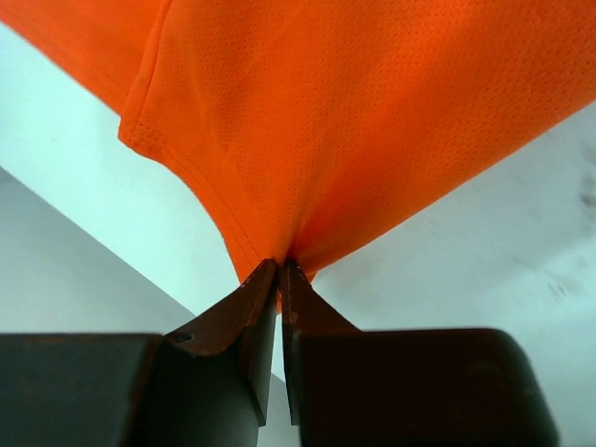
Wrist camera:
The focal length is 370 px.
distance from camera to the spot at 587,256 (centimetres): 12.3
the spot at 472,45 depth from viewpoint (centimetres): 9.9
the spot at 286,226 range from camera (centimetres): 14.7
